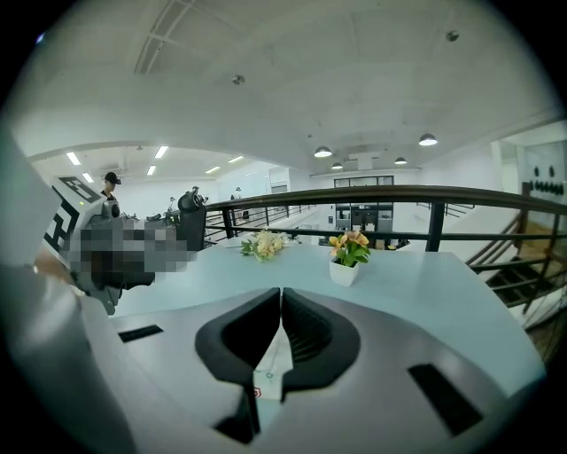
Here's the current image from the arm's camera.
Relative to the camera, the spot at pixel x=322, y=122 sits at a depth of 341 centimetres.
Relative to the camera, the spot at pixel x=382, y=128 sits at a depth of 321 centimetres.
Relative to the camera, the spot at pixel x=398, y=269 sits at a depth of 34 centimetres.
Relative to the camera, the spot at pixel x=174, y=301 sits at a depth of 28 centimetres.
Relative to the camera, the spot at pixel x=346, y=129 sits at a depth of 369 centimetres.
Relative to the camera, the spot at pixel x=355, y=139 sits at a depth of 418 centimetres.
